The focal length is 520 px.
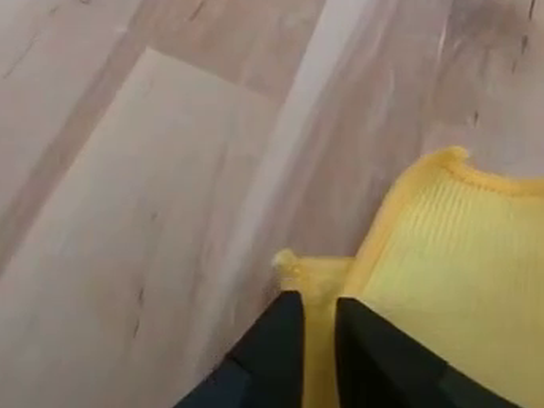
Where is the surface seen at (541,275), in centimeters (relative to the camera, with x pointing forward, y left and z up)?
(13.3, -7.1, -1.9)

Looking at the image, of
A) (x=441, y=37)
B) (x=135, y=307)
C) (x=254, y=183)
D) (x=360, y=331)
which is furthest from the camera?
(x=441, y=37)

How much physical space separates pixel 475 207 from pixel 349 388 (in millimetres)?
76

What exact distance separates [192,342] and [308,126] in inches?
2.79

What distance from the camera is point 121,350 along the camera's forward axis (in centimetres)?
11.0

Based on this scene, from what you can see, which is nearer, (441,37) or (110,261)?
(110,261)

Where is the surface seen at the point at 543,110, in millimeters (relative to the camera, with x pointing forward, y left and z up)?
(178, -94, 32)

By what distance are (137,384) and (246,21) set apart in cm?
11.4

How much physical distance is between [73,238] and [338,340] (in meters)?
0.066

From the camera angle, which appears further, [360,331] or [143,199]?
[143,199]

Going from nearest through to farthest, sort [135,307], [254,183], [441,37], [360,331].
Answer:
[360,331], [135,307], [254,183], [441,37]

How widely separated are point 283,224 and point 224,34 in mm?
65

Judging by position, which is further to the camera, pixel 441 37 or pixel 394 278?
pixel 441 37

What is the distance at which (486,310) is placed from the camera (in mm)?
126

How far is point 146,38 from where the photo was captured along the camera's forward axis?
151mm

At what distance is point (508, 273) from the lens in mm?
132

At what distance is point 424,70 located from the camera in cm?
17.3

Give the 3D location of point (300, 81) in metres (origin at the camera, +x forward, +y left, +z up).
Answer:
(0.158, -0.009, 0.037)

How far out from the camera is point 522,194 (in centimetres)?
14.6

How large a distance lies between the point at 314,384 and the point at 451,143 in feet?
0.298

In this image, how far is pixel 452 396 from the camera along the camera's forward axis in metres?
0.064

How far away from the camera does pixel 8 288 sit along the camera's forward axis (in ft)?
0.362

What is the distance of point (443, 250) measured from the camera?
132mm
